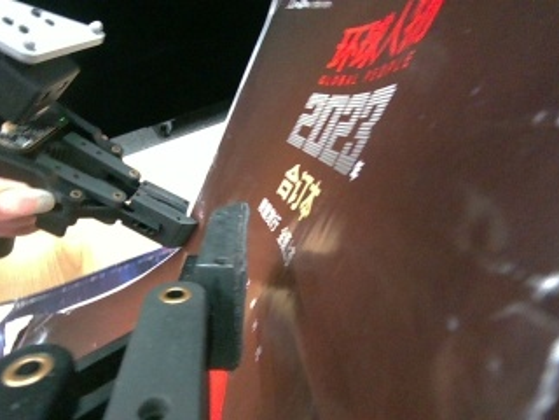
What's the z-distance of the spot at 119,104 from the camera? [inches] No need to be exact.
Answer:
51 in.
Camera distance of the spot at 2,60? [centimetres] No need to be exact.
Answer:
16 cm.
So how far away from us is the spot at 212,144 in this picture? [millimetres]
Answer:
417 mm.
